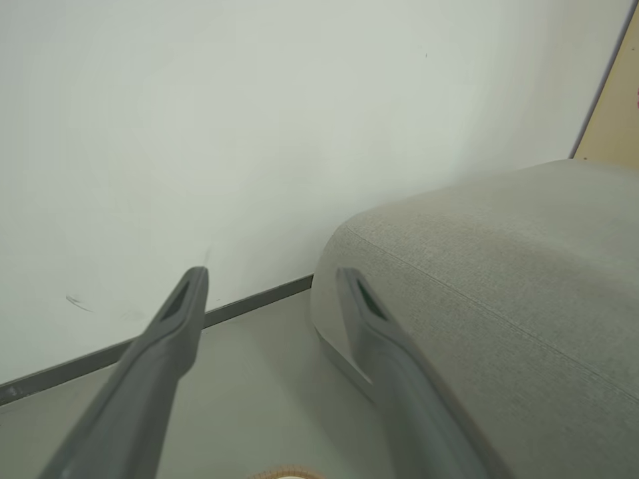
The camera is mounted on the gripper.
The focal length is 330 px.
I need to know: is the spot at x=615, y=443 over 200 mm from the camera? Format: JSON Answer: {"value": true}
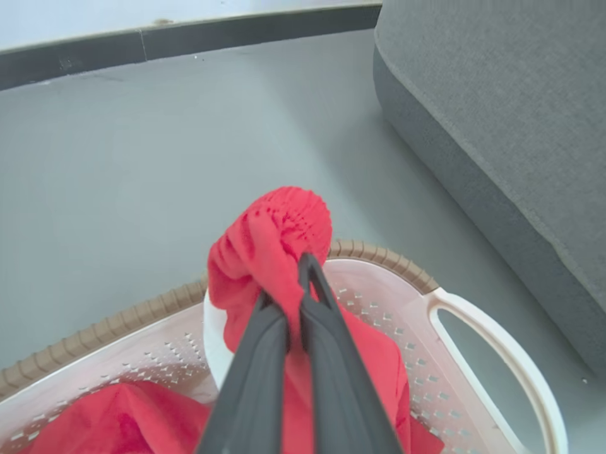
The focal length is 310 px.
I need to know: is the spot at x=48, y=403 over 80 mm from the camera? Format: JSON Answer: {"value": true}
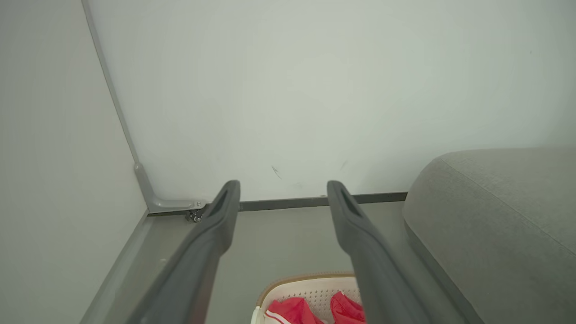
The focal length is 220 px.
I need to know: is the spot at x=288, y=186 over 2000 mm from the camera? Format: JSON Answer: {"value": false}
